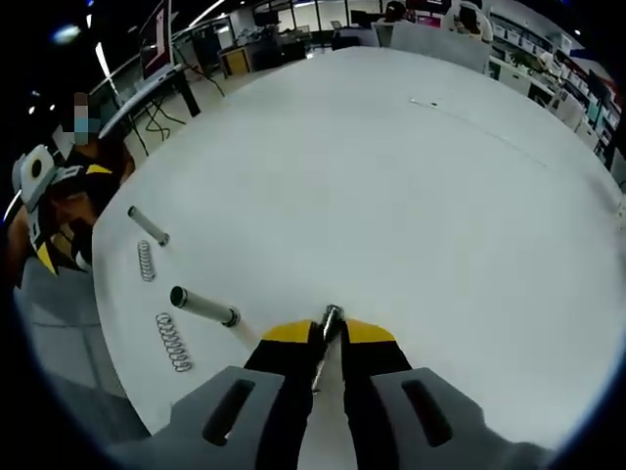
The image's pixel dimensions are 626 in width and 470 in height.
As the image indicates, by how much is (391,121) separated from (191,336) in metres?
0.325

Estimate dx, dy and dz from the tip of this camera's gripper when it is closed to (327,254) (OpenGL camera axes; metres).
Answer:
(0.001, 0.046, -0.026)

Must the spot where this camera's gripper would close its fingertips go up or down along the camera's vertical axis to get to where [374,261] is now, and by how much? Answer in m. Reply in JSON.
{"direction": "up", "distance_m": 0.041}

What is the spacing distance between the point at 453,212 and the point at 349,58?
672mm

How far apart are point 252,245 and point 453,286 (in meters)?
0.158

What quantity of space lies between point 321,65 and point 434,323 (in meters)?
0.673

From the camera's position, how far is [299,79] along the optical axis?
15.81 inches

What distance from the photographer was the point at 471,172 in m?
0.174

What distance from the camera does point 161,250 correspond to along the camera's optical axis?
0.589ft

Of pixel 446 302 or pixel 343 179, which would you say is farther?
pixel 343 179

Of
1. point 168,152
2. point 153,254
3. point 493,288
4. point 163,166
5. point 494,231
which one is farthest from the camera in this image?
point 168,152

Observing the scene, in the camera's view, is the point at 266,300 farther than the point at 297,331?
Yes

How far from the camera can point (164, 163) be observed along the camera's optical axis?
0.961 ft

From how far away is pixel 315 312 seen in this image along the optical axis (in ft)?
0.424

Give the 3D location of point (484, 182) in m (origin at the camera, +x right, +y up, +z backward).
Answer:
(0.174, 0.053, -0.165)

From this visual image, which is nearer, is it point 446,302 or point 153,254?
point 446,302

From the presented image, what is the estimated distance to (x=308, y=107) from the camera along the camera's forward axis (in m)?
0.293

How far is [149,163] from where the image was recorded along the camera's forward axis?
1.059 feet

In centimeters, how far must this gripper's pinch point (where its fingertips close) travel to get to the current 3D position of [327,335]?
0.9

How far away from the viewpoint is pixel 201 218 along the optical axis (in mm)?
192

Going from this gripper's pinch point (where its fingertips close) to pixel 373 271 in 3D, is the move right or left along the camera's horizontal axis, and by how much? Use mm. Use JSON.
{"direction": "right", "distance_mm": 32}

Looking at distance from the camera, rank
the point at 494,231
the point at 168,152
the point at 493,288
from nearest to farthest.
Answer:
the point at 493,288 → the point at 494,231 → the point at 168,152

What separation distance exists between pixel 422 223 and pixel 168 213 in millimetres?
278

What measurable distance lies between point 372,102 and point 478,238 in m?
0.262

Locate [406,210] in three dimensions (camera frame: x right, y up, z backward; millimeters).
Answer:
(71, 19, -161)

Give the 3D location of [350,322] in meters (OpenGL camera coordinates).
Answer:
(0.017, -0.050, -0.108)

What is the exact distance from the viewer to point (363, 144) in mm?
216
